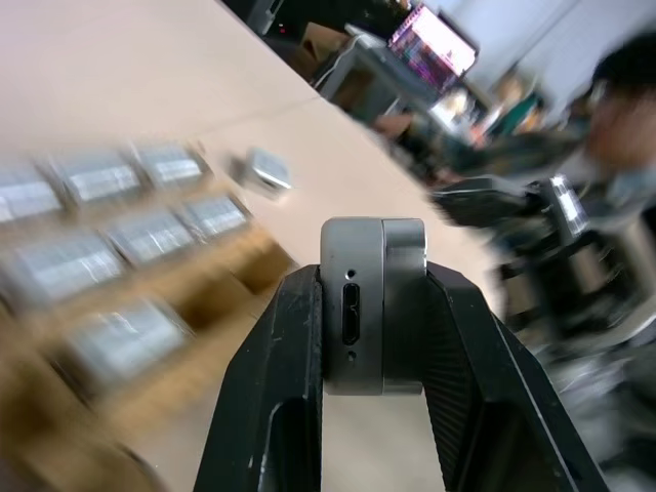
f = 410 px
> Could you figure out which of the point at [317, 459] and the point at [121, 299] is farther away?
the point at [121, 299]
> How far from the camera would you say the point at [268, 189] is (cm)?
approx. 38.1 cm
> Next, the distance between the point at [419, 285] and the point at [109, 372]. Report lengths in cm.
approx. 12.7 cm
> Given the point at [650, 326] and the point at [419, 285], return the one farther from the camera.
the point at [650, 326]
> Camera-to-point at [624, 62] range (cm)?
approx. 83.8 cm
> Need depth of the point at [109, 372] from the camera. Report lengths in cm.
approx. 15.1 cm
